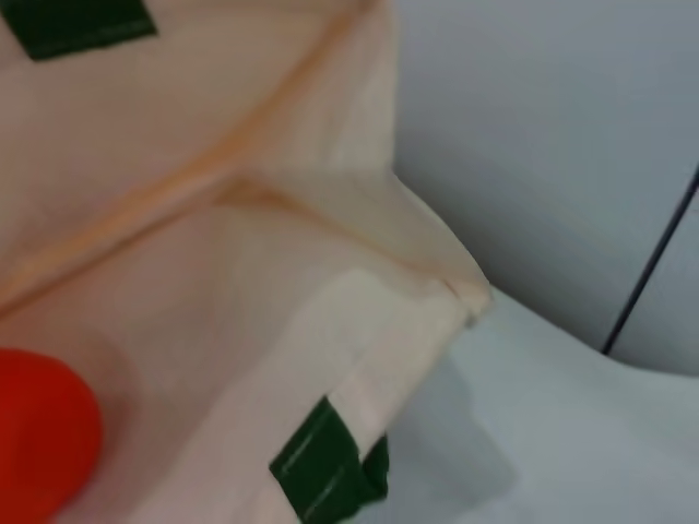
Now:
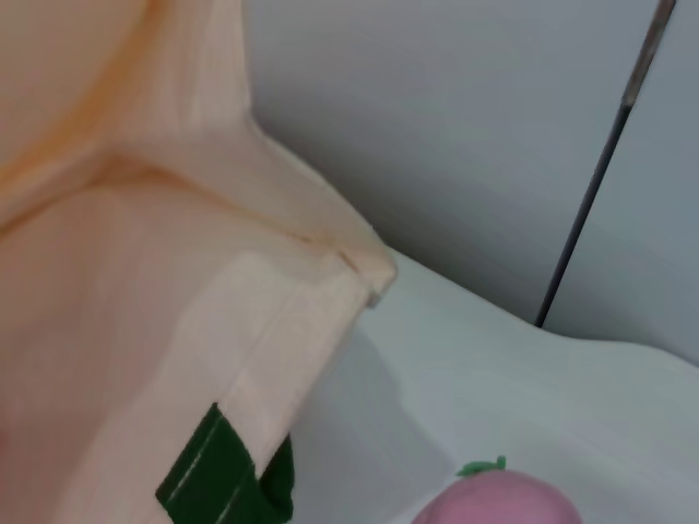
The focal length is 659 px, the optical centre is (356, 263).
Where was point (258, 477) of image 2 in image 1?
[361, 460]
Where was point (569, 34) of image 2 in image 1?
[655, 103]
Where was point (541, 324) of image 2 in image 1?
[607, 353]
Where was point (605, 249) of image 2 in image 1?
[673, 292]
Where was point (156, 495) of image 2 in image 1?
[269, 466]
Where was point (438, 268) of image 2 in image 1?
[512, 292]
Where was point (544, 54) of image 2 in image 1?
[630, 117]
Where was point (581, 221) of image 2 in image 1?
[652, 264]
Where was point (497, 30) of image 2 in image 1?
[589, 93]
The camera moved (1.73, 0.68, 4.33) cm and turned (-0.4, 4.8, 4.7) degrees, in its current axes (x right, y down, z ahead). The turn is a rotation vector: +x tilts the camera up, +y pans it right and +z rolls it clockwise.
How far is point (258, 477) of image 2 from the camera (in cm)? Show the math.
Same point in image 1: (361, 460)
Lens distortion: small
Corrected for the turn = (361, 460) rotated by (0.4, -4.8, -4.7) degrees = (322, 457)
Parallax in x = 322 - 258 = 64 px
Pixels from centre = 322 - 356 = -34 px
Depth = (focal length * move right - pixels from centre * move ahead) / parallax = (659 * 1.73 - (-34) * 4.33) / 64 = (1140.07 - (-147.22)) / 64 = 1287.29 / 64 = 20.1 cm
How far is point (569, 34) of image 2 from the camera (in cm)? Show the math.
Same point in image 1: (655, 103)
Lens distortion: small
Corrected for the turn = (655, 103) rotated by (0.4, -4.8, -4.7) degrees = (578, 82)
Parallax in y = 82 - 34 = 48 px
Pixels from centre = 82 - 263 = -181 px
Depth = (focal length * move down - pixels from centre * move ahead) / parallax = (659 * 0.68 - (-181) * 4.33) / 48 = (448.12 - (-783.73)) / 48 = 1231.85 / 48 = 25.7 cm
